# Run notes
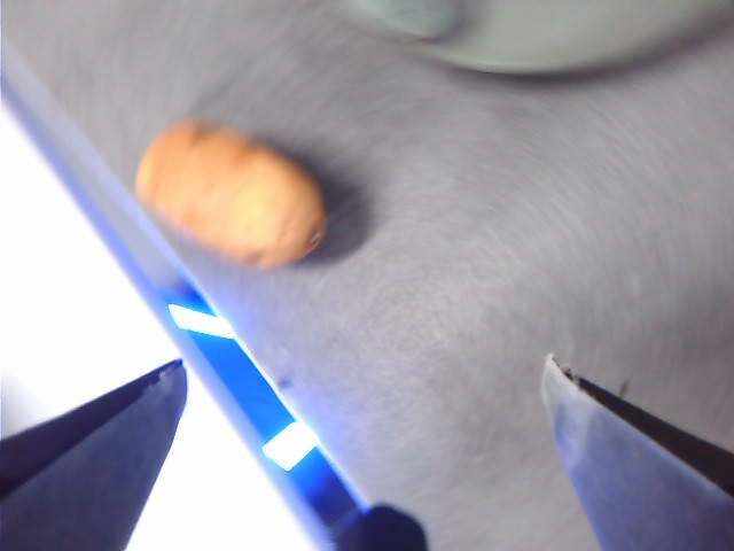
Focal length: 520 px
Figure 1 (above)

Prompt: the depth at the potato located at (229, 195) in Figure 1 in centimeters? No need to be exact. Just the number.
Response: 23

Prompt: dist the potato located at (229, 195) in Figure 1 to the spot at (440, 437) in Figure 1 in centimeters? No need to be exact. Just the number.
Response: 15

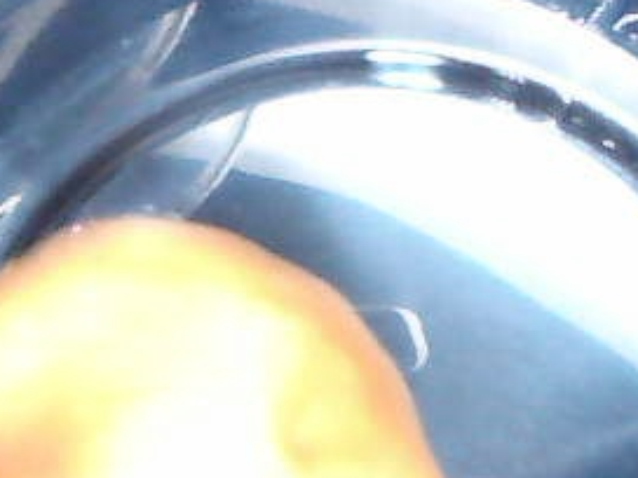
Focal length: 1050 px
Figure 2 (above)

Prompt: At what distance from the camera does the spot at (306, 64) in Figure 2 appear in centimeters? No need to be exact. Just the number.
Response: 17

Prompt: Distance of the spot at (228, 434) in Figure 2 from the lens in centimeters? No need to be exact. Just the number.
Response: 11

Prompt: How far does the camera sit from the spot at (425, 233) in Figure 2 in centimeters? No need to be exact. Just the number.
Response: 18

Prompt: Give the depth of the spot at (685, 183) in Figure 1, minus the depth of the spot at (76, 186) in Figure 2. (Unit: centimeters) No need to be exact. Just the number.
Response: 8

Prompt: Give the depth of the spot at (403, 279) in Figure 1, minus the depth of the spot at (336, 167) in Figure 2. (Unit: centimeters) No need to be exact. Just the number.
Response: 9

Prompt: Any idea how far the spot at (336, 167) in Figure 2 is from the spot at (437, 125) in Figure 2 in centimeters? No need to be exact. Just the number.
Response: 2

